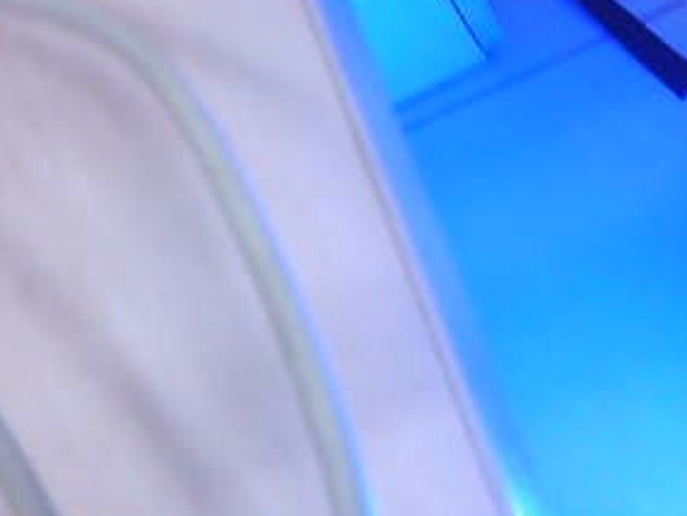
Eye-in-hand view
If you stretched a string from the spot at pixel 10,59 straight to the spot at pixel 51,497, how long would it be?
2.1 in.

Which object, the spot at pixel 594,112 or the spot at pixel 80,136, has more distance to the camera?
The spot at pixel 594,112.

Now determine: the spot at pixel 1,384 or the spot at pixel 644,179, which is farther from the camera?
The spot at pixel 644,179.

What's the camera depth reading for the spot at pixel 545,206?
33.5 in.

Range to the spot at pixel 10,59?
5.7 in.

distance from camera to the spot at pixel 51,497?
5.3 in.

